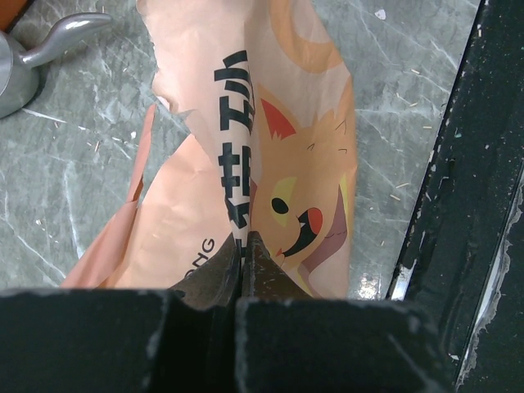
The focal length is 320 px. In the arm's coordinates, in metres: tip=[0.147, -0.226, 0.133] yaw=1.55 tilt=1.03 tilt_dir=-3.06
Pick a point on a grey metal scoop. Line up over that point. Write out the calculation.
Grey metal scoop: pixel (19, 74)
Going straight down, the gripper lands at: (278, 240)
Offset right in the image ~ -0.234 m
Offset up in the image ~ 0.147 m
Image right, in the arm's axes = (cos(yaw), sin(yaw)) = (cos(1.55), sin(1.55)) = (0.021, 1.000)
Image up, in the arm's axes = (-sin(yaw), cos(yaw)) = (-1.000, 0.021)
Move = offset right * image right + offset up * image up = -0.234 * (0.021, 1.000) + 0.147 * (-1.000, 0.021) = (-0.152, -0.231) m
Goal = tip + move = (0.147, -0.226) + (-0.152, -0.231) = (-0.005, -0.457) m
Length of the move = sqrt((-0.152)**2 + (-0.231)**2) = 0.277 m
Lined up already (within 0.02 m)? 0.277 >= 0.02, so no
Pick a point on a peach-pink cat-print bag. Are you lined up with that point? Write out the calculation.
Peach-pink cat-print bag: pixel (214, 57)
Going straight down, the gripper lands at: (278, 240)
Offset right in the image ~ -0.003 m
Offset up in the image ~ 0.061 m
Image right, in the arm's axes = (cos(yaw), sin(yaw)) = (cos(1.55), sin(1.55)) = (0.021, 1.000)
Image up, in the arm's axes = (-sin(yaw), cos(yaw)) = (-1.000, 0.021)
Move = offset right * image right + offset up * image up = -0.003 * (0.021, 1.000) + 0.061 * (-1.000, 0.021) = (-0.061, -0.002) m
Goal = tip + move = (0.147, -0.226) + (-0.061, -0.002) = (0.086, -0.228) m
Length of the move = sqrt((-0.061)**2 + (-0.002)**2) = 0.061 m
Lined up (within 0.02 m)? 0.061 >= 0.02, so no
